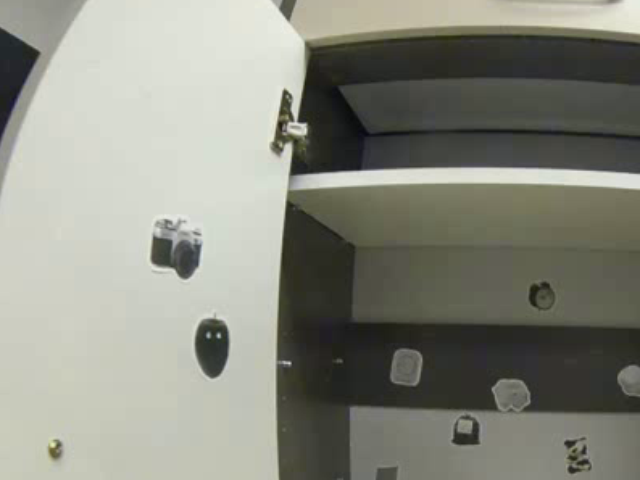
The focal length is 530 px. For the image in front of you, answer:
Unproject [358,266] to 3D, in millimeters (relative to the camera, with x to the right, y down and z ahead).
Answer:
(49, 39, 659)

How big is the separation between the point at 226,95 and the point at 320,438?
0.386 m

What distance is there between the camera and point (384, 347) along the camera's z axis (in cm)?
62.1

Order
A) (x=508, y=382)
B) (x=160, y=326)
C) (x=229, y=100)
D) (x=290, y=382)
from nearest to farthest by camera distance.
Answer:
1. (x=160, y=326)
2. (x=229, y=100)
3. (x=290, y=382)
4. (x=508, y=382)

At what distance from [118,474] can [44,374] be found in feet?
0.230

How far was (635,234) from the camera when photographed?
0.480 m

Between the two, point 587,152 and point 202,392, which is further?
point 587,152

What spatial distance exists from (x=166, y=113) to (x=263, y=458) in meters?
0.273

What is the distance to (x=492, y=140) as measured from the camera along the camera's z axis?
646mm

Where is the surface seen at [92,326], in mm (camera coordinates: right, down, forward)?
(-105, 37, 217)

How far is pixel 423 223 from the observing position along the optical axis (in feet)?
1.761

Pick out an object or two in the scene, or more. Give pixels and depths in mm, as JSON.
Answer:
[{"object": "shoe cabinet", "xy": [542, 211], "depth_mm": 457}]

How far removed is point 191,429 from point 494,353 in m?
0.418

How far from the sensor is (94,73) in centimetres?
21.8

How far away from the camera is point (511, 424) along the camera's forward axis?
0.545m

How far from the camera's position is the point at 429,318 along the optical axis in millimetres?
613

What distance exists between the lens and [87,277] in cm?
21.9

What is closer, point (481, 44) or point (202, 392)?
point (202, 392)
